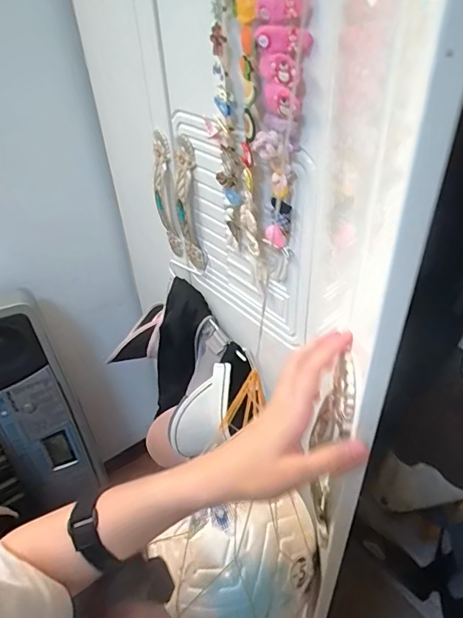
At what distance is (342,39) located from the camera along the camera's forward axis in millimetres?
475

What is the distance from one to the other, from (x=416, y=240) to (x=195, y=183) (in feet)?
2.112

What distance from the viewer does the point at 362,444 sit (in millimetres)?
318

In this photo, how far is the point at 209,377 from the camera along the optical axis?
0.888m

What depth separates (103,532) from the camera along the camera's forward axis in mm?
353

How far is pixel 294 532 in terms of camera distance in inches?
19.73

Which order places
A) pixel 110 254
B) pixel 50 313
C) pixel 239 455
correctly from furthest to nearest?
1. pixel 110 254
2. pixel 50 313
3. pixel 239 455

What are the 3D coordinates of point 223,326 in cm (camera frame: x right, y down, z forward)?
(-1.7, 3.9, 97.7)

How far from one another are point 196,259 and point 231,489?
668mm

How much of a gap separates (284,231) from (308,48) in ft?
0.792

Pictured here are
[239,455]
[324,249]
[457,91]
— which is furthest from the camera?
[324,249]

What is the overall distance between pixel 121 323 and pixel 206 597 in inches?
45.13

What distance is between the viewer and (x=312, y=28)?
0.478 m

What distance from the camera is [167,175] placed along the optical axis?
85.3 centimetres

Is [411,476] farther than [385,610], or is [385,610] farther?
[385,610]

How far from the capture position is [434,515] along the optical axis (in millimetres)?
921

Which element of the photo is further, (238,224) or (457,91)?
(238,224)

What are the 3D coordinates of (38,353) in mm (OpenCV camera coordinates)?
(-519, 120, 1172)

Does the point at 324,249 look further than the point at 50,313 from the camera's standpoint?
No

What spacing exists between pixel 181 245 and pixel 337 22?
562mm

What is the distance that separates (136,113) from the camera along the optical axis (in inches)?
44.99

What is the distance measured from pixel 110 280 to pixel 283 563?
1214 millimetres

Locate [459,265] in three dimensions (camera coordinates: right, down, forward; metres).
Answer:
(0.383, -0.074, 0.731)
